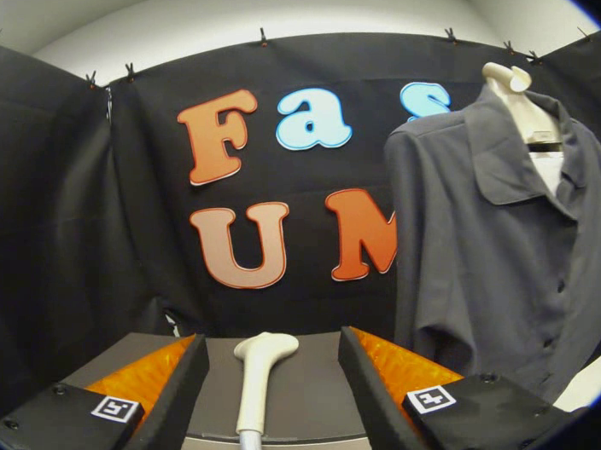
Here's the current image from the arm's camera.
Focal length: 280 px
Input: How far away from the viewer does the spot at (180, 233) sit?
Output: around 101.6 cm
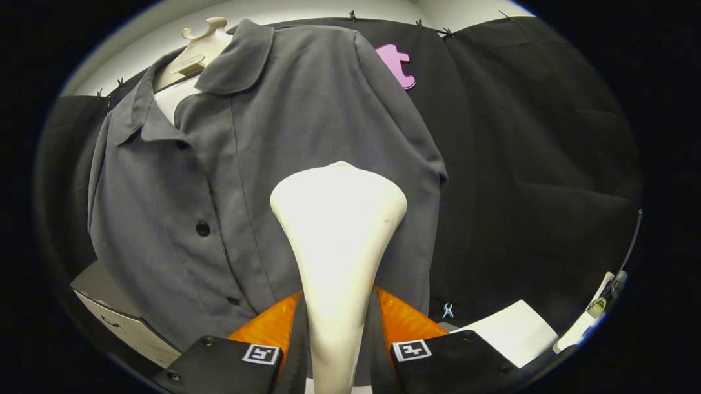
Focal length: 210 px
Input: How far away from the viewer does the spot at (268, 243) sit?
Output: around 17.8 cm
